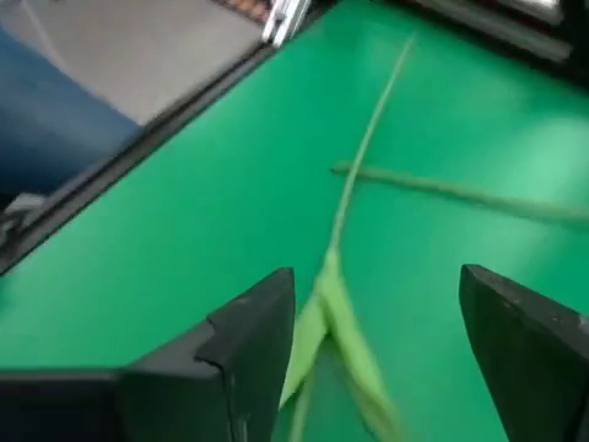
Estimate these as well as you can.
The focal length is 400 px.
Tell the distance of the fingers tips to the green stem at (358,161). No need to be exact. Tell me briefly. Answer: About 18 cm straight-line.
